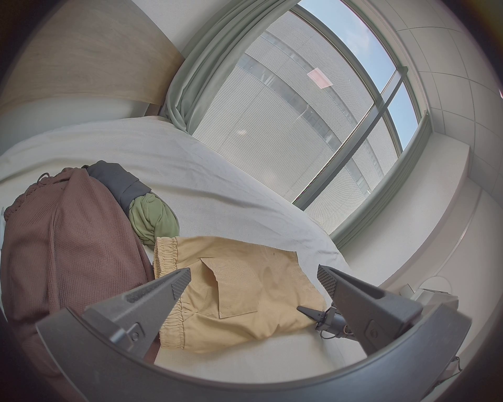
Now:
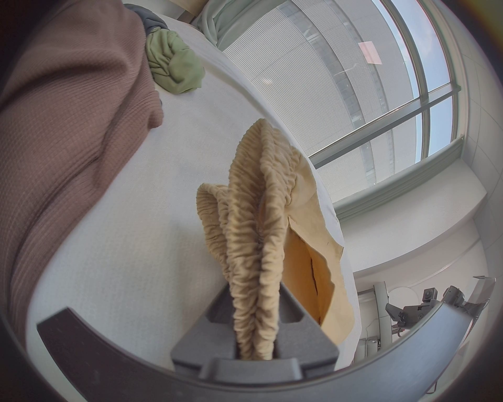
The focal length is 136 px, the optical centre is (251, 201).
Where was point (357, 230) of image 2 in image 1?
[363, 248]
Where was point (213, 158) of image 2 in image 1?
hidden
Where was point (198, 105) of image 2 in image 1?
hidden
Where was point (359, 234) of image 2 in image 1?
[366, 252]
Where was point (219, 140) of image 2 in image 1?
hidden
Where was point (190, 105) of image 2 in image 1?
hidden
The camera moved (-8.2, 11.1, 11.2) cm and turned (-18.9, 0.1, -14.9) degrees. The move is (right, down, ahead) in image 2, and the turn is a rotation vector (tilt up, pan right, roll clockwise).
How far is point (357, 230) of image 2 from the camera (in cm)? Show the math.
Match in image 1: (363, 248)
Lens distortion: too large to triangulate
Depth ≈ 159.8 cm
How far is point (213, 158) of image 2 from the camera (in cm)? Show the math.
Match in image 1: hidden, so can't triangulate
Depth ≈ 13.6 cm
